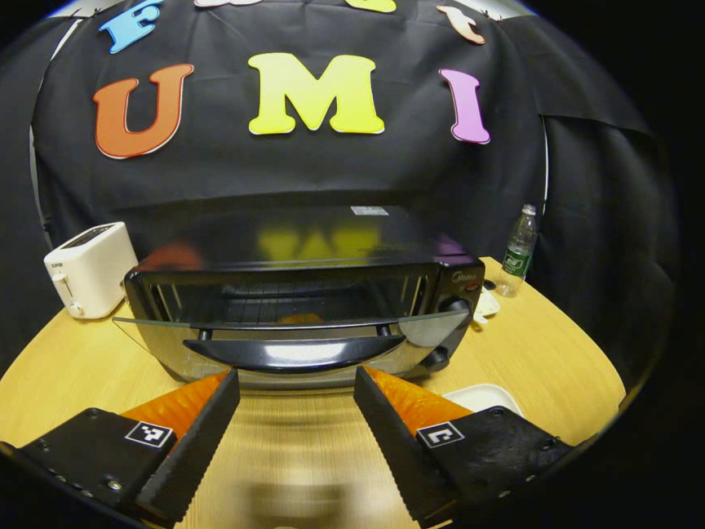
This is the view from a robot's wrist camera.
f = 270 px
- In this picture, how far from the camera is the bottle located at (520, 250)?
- About 0.429 m.
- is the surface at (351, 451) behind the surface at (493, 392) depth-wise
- No
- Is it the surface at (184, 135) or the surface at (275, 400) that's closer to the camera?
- It's the surface at (275, 400).
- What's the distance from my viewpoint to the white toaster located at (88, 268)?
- The depth is 0.255 m.
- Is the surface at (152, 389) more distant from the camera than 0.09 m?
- Yes
